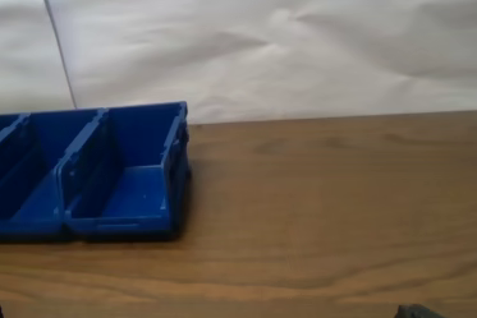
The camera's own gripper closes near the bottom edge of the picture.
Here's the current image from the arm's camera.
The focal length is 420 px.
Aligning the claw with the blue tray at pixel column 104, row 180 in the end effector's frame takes 11.3 centimeters to the left and 14.4 centimeters down.
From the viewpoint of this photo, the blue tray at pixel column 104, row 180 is 45.4 centimeters away.
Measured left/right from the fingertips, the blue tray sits 11.3 centimeters to the left.
